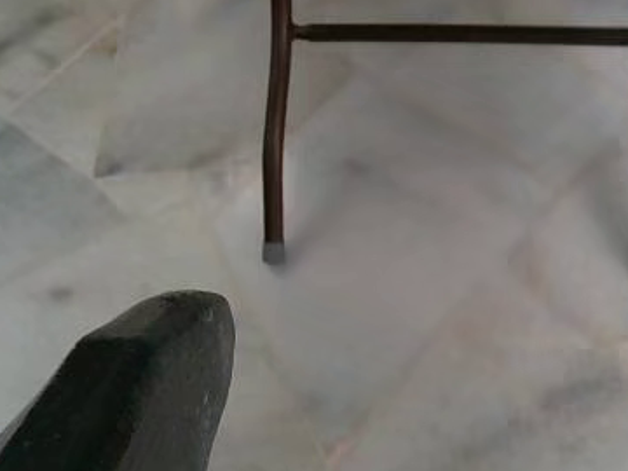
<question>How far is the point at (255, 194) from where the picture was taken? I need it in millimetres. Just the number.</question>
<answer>840</answer>
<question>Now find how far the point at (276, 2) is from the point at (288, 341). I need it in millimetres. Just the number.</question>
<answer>343</answer>
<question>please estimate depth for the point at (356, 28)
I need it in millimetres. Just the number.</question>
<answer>726</answer>
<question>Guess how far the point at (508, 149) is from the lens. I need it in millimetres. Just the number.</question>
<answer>797</answer>
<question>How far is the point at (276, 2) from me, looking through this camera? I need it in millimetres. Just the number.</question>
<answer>718</answer>
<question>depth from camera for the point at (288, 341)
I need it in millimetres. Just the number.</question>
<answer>760</answer>
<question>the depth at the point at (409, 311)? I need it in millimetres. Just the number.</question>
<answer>743</answer>
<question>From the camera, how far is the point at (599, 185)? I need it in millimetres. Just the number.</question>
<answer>752</answer>
